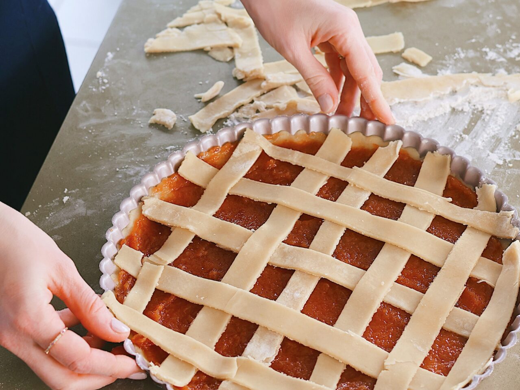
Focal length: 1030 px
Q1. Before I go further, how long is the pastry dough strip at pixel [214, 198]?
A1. roughly 240 millimeters

